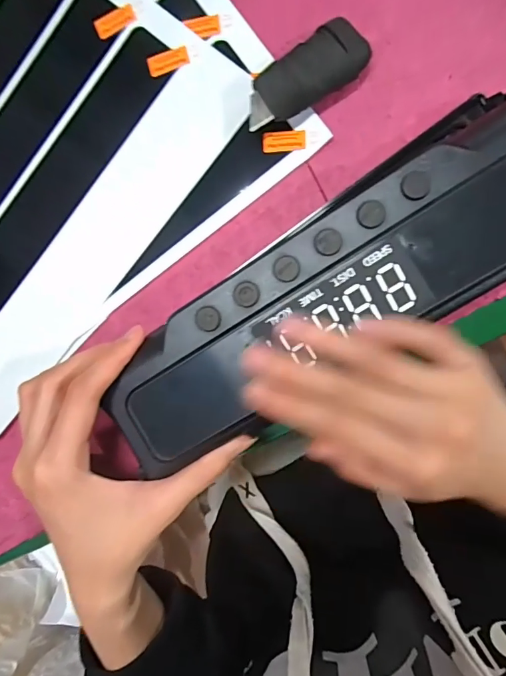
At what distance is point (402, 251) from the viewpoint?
0.623 feet

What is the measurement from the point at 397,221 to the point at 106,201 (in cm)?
16.1

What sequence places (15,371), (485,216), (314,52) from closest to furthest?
(485,216), (314,52), (15,371)

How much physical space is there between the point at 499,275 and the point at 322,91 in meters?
0.123

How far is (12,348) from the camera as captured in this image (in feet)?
0.831

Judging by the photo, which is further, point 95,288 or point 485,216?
point 95,288

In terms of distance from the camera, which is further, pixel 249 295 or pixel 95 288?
pixel 95 288

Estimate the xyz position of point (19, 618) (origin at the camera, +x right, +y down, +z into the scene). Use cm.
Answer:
(-42.3, 50.7, 77.4)

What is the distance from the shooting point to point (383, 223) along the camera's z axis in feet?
0.628

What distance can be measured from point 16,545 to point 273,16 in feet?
1.111

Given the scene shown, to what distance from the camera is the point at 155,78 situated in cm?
23.7

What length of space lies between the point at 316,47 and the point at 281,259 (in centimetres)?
10.6

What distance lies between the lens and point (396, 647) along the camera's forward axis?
0.221 metres

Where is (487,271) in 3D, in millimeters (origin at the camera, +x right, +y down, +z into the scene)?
(102, -29, 185)

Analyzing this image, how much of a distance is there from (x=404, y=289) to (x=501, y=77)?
0.125m

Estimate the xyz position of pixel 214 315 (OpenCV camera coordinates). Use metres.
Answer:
(-0.019, -0.011, 0.206)

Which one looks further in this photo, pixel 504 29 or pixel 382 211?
pixel 504 29

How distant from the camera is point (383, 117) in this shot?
222 mm

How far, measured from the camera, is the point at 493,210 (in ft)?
0.603

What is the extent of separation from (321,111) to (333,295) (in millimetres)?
106

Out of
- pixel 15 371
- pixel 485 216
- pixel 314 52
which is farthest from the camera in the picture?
pixel 15 371

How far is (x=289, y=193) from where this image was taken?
0.761 feet

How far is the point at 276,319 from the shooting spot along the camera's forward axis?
200 mm
